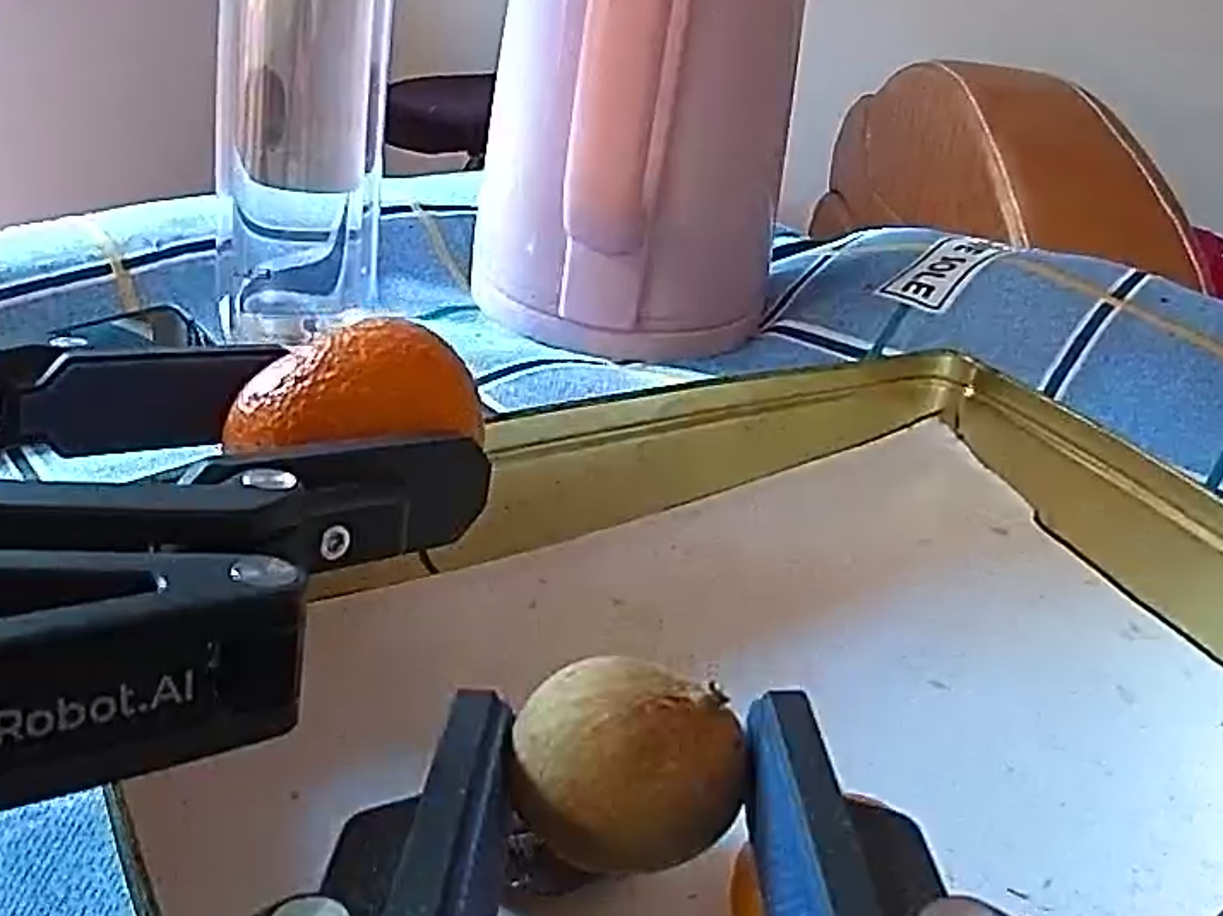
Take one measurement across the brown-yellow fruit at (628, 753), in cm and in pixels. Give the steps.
Actual size ≈ 2.3 cm
Endpoints: (628, 658), (628, 872)
Apparent size = 872 - 658 = 214 px
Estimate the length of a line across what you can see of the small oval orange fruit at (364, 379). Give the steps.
Actual size ≈ 3.9 cm
Endpoints: (241, 388), (469, 373)
Apparent size = √((469 - 241)² + (388 - 373)²) = 228 px
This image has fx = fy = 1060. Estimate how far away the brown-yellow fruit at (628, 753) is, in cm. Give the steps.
Distance from the camera = focal length × actual size / apparent size = 1060 × 2.3 / 214 = 11.4 cm
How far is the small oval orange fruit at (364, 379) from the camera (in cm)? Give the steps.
Distance from the camera = focal length × actual size / apparent size = 1060 × 3.9 / 228 = 18.1 cm
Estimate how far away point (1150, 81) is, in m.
2.192
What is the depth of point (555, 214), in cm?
42.2
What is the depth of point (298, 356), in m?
0.174
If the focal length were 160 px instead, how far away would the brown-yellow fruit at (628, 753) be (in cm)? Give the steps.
Distance from the camera = focal length × actual size / apparent size = 160 × 2.3 / 214 = 1.7 cm
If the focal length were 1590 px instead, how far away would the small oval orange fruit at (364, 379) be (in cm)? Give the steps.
Distance from the camera = focal length × actual size / apparent size = 1590 × 3.9 / 228 = 27.2 cm
